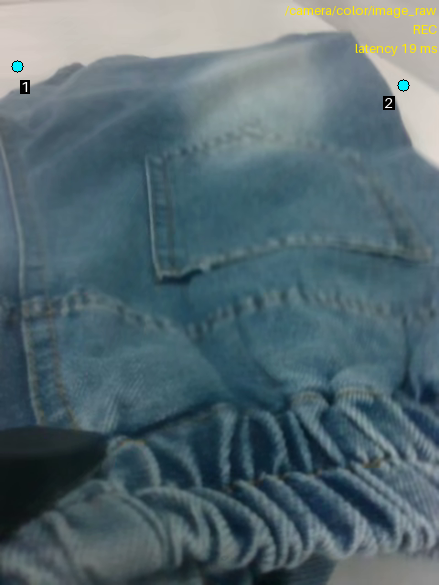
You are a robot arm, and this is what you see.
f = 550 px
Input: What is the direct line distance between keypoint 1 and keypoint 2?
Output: 35.7 cm
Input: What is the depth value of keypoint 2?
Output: 49.5 cm
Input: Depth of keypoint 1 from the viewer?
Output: 53.3 cm
